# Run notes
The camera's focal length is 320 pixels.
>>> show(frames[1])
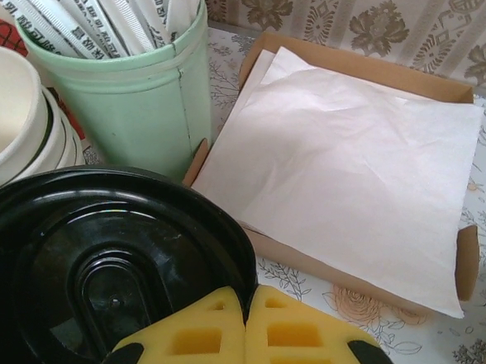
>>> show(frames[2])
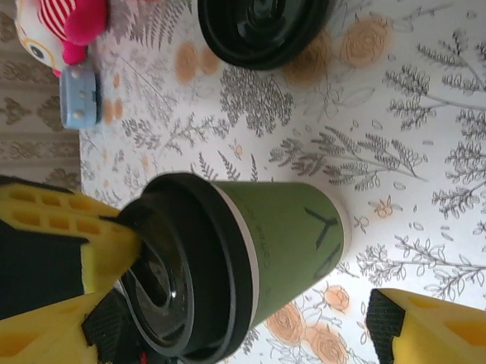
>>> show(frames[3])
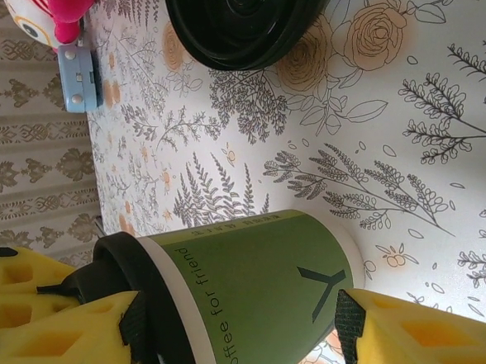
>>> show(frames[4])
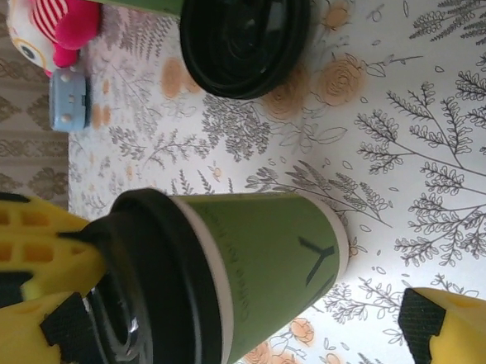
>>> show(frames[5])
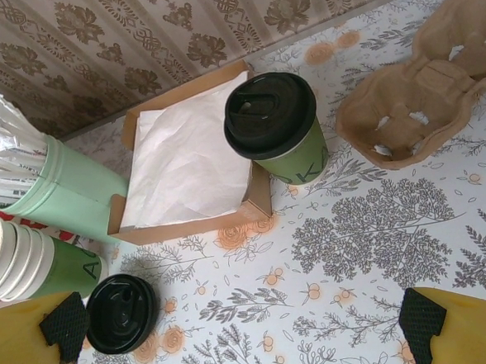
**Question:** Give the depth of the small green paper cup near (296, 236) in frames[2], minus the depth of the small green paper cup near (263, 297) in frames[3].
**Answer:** 4.0 cm

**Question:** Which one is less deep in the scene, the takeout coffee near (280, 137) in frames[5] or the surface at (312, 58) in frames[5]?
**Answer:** the takeout coffee near (280, 137) in frames[5]

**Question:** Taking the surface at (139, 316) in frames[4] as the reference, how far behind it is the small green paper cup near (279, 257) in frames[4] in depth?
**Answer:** 3.4 cm

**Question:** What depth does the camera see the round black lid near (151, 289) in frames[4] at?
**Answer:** 10.0 cm

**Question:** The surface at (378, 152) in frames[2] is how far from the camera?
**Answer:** 18.6 cm

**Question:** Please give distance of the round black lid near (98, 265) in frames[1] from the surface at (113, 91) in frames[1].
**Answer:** 10.5 cm

